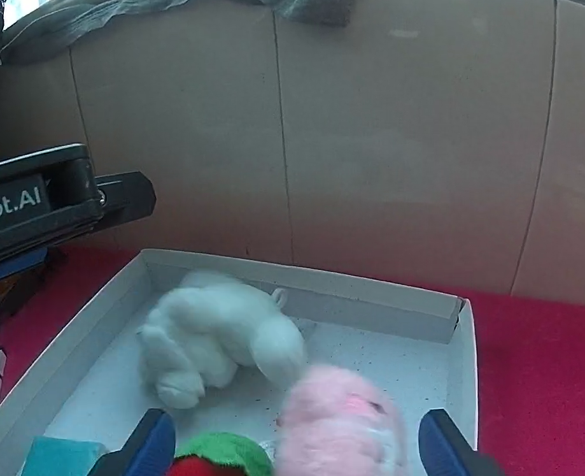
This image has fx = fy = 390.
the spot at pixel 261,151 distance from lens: 30.8 cm
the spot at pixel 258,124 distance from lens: 29.7 cm
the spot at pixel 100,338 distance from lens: 26.2 cm
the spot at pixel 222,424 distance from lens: 20.9 cm
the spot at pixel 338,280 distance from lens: 26.7 cm
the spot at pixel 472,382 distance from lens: 18.1 cm
